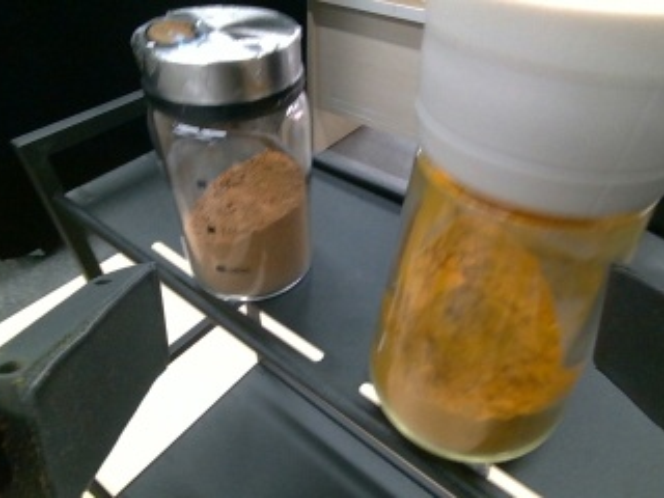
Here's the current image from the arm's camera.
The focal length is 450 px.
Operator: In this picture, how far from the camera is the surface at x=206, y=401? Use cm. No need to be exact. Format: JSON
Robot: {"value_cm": 46}
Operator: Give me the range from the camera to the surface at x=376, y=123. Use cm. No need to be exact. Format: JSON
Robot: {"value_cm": 183}
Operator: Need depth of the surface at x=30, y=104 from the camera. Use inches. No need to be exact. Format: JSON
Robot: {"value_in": 42}
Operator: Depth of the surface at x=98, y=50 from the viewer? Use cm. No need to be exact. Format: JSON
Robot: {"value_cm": 111}
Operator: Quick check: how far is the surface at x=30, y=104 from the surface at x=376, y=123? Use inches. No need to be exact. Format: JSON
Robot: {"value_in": 47}
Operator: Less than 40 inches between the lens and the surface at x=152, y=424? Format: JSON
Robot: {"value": true}
